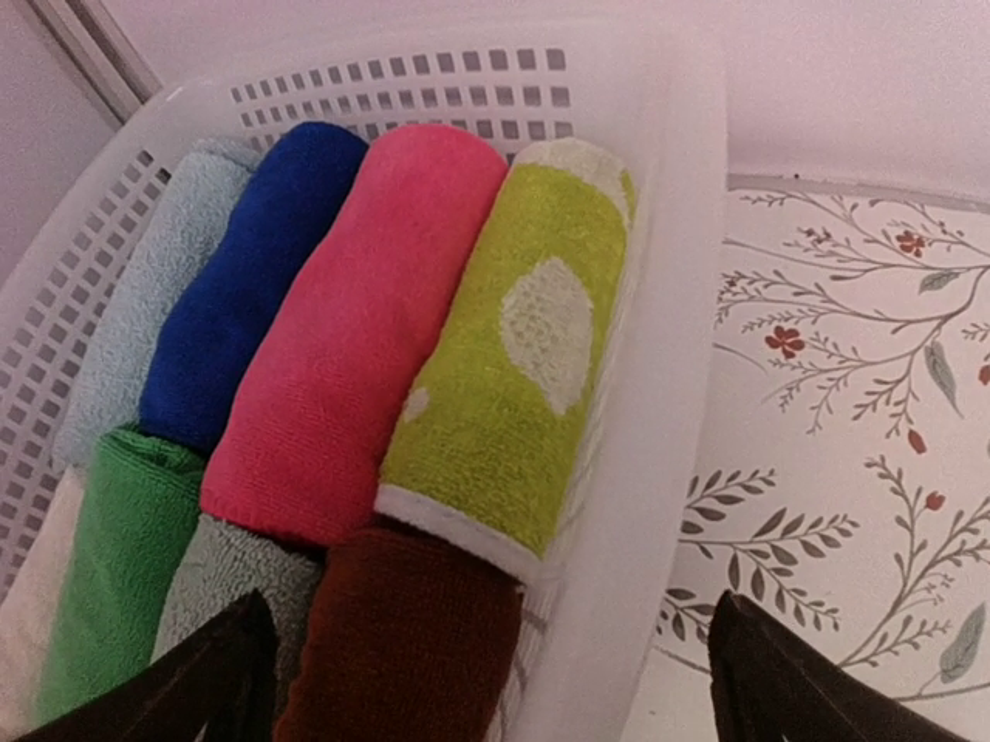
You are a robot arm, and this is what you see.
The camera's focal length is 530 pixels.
Comparing the pink roll located at (341, 340) with the lime roll located at (511, 356), the fingertips are nearer to the lime roll.
Comparing the green roll located at (109, 557) with the light blue roll located at (147, 294), the fingertips are nearer to the green roll.
Comparing the dark blue roll located at (248, 279) with the maroon roll located at (410, 634), the fingertips are nearer to the maroon roll.
